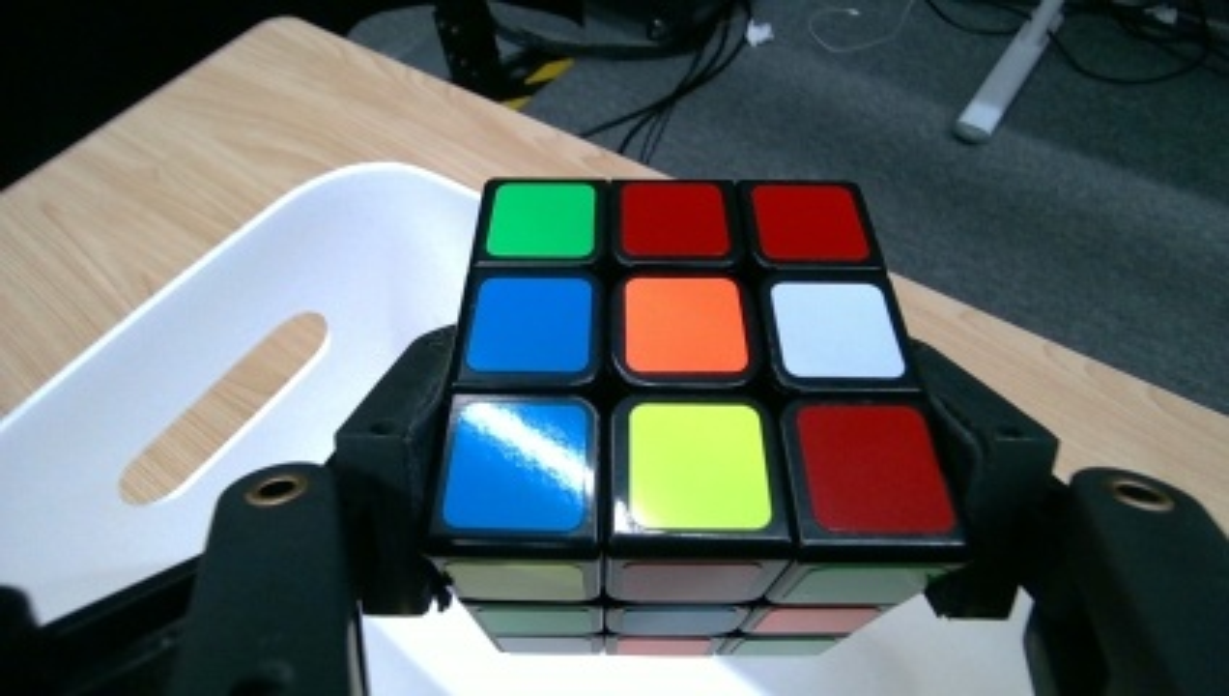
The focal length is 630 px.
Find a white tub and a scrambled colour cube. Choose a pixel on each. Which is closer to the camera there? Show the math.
White tub: pixel (175, 349), depth ~ 18.9 cm
Scrambled colour cube: pixel (682, 372), depth ~ 8.3 cm
Compare the depths: 8.3 < 18.9
Closer to the camera: scrambled colour cube
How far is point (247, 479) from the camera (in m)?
0.069
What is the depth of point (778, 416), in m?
0.081
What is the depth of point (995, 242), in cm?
116.7
